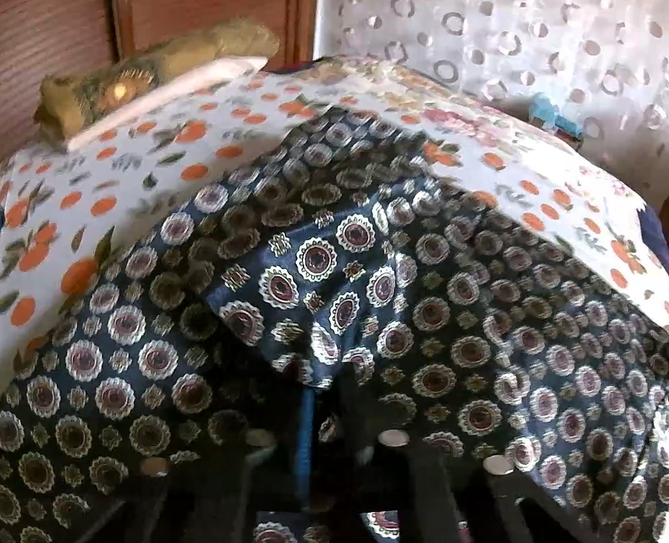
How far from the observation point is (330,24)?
1813 millimetres

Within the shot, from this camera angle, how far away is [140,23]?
0.577 m

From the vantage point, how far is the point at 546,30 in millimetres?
1192

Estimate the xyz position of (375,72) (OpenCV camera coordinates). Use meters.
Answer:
(0.168, -0.805, 1.230)

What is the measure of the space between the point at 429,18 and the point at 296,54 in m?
0.948

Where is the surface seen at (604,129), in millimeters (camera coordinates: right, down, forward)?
(1468, -792, 1333)

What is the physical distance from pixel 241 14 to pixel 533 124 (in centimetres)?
145.4

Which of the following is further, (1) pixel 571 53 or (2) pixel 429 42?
(2) pixel 429 42

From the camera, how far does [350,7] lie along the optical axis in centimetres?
166.6

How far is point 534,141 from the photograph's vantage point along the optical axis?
1073 mm

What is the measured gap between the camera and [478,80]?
5.286 feet

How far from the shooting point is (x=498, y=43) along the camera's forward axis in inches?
55.11

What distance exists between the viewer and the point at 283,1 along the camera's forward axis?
930 millimetres

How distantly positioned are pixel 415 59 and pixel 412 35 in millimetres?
156

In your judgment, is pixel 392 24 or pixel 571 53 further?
pixel 392 24

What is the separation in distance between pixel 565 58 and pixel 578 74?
10.9 cm

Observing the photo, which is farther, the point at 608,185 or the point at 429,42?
the point at 429,42
